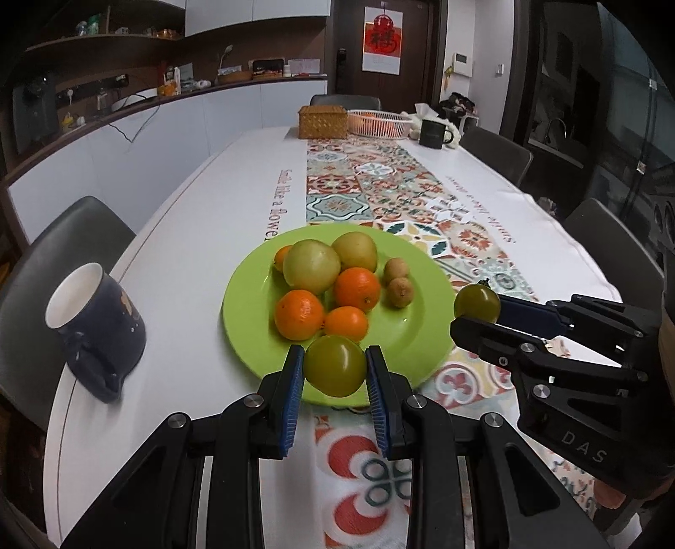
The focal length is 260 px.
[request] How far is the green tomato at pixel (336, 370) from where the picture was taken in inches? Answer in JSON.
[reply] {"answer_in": 4.1}
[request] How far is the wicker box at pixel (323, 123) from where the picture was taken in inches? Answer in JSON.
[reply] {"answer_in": 27.5}
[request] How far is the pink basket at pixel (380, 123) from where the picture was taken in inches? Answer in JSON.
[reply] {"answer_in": 28.5}
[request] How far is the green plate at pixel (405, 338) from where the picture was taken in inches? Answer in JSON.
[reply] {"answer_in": 8.5}
